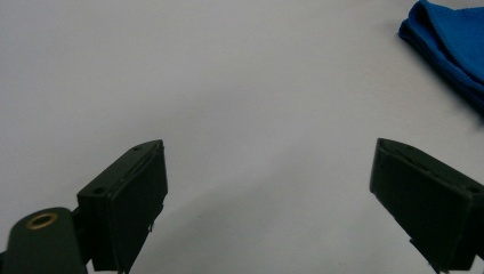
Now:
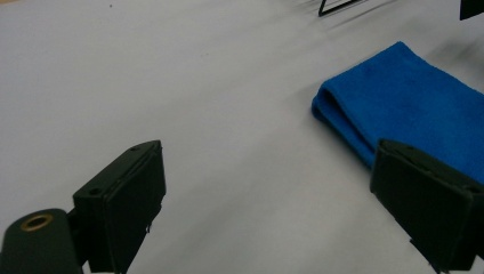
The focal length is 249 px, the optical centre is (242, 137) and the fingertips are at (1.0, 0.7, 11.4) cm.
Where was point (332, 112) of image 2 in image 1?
[423, 30]
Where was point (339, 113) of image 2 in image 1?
[430, 31]
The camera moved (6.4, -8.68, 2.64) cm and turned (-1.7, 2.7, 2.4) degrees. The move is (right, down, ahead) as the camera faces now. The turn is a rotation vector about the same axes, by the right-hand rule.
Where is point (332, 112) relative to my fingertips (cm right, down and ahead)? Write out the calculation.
Match in image 1: (423, 30)
Lens distortion: small
Without the rotation = (423, 30) rotated by (1.7, -2.7, -2.4) degrees = (403, 18)
Disparity in y = 18 − 112 = -94 px
Pixels from centre = 18 − 137 = -119 px
Depth = (focal length × move down − pixels from centre × move ahead) / disparity = (249 × (-8.68) − (-119) × 2.64) / (-94) = (-2161.32 − (-314.16)) / (-94) = -1847.16 / (-94) = 19.7 cm
Right of the camera = (x − centre x) × depth / focal length = (332 − 242) × 19.7 / 249 = 7.1 cm
Down from the camera = (y − centre y) × depth / focal length = (112 − 137) × 19.7 / 249 = -2.0 cm
From the fingertips = (right, down, depth) − fingertips = (7.1, -2.0, 19.7) − (1.0, 0.7, 11.4) = (6.1, -2.7, 8.3) cm
Between the fingers? no
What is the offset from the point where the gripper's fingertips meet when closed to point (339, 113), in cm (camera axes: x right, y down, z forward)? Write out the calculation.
Match in image 1: (430, 31)
Lens distortion: small
Without the rotation = (430, 31) rotated by (1.7, -2.7, -2.4) degrees = (410, 18)
Disparity in y = 18 − 113 = -95 px
Pixels from centre = 18 − 137 = -119 px
Depth = (focal length × move down − pixels from centre × move ahead) / disparity = (249 × (-8.68) − (-119) × 2.64) / (-95) = (-2161.32 − (-314.16)) / (-95) = -1847.16 / (-95) = 19.4 cm
Right of the camera = (x − centre x) × depth / focal length = (339 − 242) × 19.4 / 249 = 7.6 cm
Down from the camera = (y − centre y) × depth / focal length = (113 − 137) × 19.4 / 249 = -1.9 cm
From the fingertips = (right, down, depth) − fingertips = (7.6, -1.9, 19.4) − (1.0, 0.7, 11.4) = (6.6, -2.6, 8.0) cm
Between the fingers? no
